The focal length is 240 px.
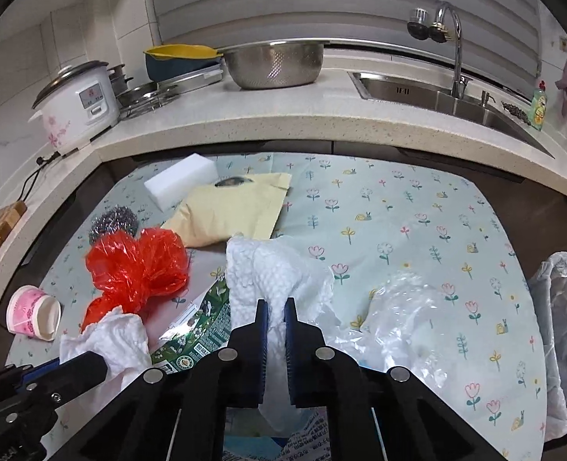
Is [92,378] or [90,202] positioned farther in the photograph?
[90,202]

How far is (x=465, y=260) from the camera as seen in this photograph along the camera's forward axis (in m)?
0.200

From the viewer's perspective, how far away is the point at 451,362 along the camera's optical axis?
5.28 inches

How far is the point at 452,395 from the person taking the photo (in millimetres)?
115

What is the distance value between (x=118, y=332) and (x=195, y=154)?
12.56 inches

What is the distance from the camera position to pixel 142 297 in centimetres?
16.3

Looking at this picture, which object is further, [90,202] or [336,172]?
[90,202]

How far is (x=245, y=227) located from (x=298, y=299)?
11.5cm

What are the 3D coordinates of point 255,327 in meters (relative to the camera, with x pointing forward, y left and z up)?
(0.092, 0.011, -0.039)

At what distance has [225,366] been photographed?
68 mm

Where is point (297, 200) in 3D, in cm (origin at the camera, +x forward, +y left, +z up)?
(28.8, -1.7, 3.5)

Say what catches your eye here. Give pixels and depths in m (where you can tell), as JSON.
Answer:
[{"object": "green foil wrapper", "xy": [197, 329], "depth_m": 0.159}, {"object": "colander", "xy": [275, 63], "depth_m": 0.427}, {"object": "crumpled white paper towel", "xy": [271, 274], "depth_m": 0.130}, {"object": "bag-lined bin", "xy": [560, 294]}, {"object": "pink paper cup", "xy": [33, 313]}, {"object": "crumpled red plastic bag", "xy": [139, 270], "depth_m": 0.161}]

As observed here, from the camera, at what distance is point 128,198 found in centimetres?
35.7

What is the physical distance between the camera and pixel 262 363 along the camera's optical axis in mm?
74

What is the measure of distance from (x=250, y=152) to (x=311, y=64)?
27.6cm

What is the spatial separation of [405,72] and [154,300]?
95.5 centimetres

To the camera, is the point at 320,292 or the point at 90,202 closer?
the point at 320,292

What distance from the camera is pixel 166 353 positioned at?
0.140 meters
